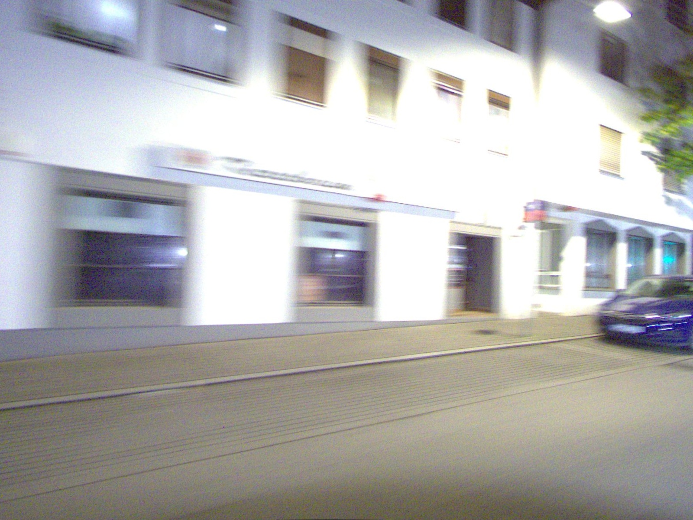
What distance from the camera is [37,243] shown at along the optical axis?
6171mm

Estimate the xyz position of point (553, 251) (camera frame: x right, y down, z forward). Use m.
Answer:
(6.71, -0.28, 14.08)

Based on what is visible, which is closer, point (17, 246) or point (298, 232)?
point (17, 246)

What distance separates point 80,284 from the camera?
22.0 ft

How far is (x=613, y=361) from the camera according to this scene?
23.9ft

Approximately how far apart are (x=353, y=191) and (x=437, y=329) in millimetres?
3384

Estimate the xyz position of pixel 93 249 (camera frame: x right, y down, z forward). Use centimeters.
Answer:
(-412, -16, 680)

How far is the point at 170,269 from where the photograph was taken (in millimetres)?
7368

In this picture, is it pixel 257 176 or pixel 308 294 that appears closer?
pixel 257 176

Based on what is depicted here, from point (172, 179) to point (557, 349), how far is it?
7.51m

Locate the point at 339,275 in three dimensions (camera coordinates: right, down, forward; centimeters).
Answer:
(-15, 32, 927)

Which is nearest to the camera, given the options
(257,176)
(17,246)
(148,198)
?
(17,246)

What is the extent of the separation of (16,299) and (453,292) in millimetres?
9086

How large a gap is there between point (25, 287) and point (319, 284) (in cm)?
509

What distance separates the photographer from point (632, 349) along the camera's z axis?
819 centimetres

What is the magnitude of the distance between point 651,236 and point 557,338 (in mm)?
10234

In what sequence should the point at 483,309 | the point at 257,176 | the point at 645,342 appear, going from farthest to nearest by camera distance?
the point at 483,309 > the point at 645,342 > the point at 257,176

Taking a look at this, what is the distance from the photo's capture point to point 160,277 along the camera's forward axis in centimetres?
736

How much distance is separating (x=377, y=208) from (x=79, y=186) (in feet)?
18.6

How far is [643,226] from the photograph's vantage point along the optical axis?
15819mm

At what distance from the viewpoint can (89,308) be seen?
21.5ft

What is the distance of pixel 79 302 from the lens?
659 centimetres
